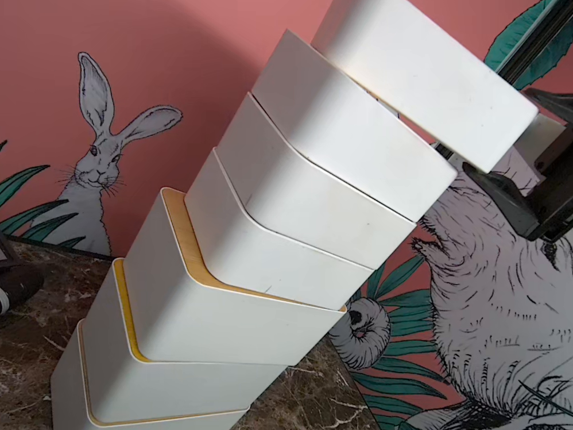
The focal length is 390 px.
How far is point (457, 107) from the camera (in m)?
0.298
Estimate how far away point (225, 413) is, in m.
0.481
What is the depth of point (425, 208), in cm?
36.9
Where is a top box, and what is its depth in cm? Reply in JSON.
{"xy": [382, 42], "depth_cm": 26.2}
